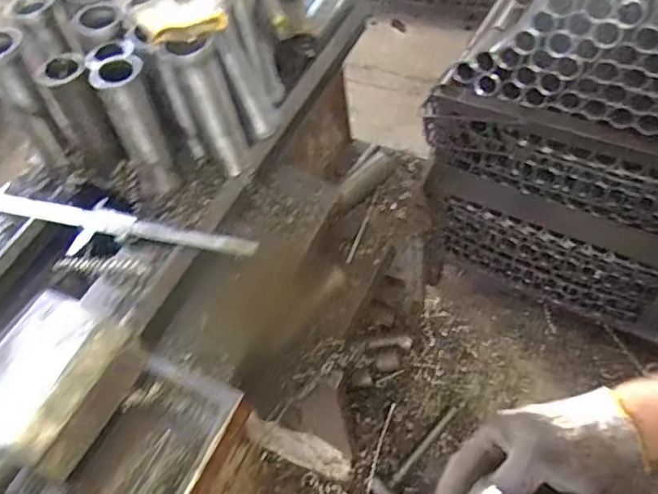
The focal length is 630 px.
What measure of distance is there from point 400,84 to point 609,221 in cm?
111.5

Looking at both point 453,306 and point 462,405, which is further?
point 453,306

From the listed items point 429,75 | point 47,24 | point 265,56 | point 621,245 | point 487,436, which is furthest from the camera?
point 429,75

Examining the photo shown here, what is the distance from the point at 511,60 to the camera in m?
1.106

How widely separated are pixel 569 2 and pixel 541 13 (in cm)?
5.1

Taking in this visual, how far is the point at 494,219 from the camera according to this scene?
53.49 inches

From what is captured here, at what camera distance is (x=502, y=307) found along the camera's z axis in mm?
1604

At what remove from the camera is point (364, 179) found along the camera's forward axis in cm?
116.1

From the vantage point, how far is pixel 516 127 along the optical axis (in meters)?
1.151

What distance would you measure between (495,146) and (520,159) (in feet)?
0.166

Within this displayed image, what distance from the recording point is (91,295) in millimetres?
725

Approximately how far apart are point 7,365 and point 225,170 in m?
0.350

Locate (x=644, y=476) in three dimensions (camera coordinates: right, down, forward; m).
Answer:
(0.226, 0.164, 0.451)

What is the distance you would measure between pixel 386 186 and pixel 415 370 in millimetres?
548

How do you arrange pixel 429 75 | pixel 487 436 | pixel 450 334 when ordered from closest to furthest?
1. pixel 487 436
2. pixel 450 334
3. pixel 429 75

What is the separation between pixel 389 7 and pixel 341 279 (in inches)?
57.69

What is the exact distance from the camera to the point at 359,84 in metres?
2.131

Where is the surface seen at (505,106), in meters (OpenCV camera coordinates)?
(0.324, -0.258, 1.154)

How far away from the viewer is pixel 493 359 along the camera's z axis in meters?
1.535

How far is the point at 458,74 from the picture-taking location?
3.807ft

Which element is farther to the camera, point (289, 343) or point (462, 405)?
point (462, 405)

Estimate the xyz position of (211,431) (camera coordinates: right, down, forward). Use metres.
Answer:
(-0.110, 0.172, 0.581)

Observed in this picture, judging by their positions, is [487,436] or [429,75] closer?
[487,436]
